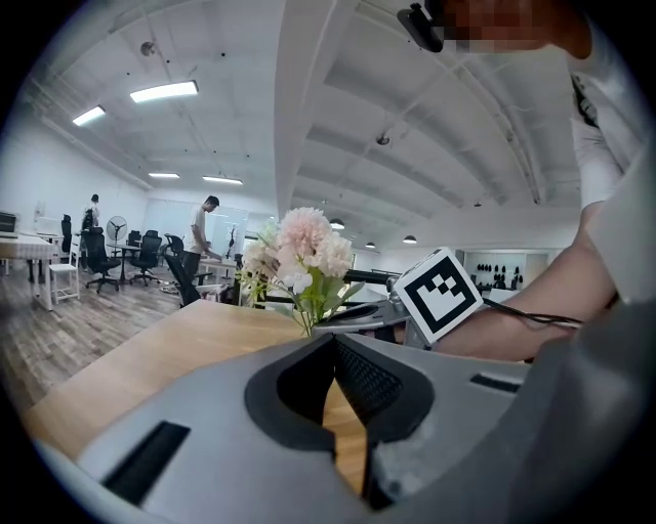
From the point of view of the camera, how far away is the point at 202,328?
0.44 meters

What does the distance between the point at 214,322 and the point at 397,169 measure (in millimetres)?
4351

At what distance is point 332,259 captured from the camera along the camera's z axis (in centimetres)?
16.6

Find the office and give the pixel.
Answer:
[207, 236]

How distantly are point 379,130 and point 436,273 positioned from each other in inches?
136.78

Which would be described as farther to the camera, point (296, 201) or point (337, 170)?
point (296, 201)

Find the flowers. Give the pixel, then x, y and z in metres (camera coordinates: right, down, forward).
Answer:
(296,256), at (-0.037, -0.004, 0.173)

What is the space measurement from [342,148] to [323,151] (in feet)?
1.86

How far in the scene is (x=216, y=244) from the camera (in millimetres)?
4359

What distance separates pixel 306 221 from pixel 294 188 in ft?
18.26

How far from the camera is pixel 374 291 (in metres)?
6.83

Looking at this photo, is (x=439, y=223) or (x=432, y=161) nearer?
(x=432, y=161)

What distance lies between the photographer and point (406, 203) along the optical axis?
503.7 cm

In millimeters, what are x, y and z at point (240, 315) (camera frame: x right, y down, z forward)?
(-408, 257, 631)

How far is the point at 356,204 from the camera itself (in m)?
5.49

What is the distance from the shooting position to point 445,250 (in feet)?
0.41

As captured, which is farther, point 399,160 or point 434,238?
point 434,238

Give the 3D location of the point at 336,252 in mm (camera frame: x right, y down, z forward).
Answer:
(8, -8, 167)

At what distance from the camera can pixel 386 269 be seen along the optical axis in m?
6.28
